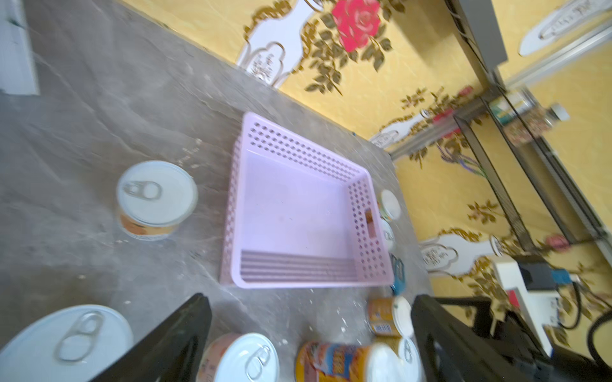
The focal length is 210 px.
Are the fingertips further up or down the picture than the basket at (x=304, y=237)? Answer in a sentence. In the picture, the fingertips appear further down.
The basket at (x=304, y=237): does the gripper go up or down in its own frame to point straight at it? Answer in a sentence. In the gripper's frame, the vertical direction toward the basket at (x=304, y=237) is down.
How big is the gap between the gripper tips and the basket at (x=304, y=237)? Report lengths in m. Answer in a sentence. From the end effector fingertips to the basket at (x=304, y=237) it is 0.340 meters.
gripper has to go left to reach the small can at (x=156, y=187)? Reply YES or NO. YES
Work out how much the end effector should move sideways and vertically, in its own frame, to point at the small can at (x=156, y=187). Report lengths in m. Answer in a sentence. The sideways and vertical offset from the gripper's axis to the small can at (x=156, y=187) is 0.173 meters left and 0.024 meters down.
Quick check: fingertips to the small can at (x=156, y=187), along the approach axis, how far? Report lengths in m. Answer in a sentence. The forward offset of the small can at (x=156, y=187) from the gripper's fingertips along the approach axis is 0.155 meters.
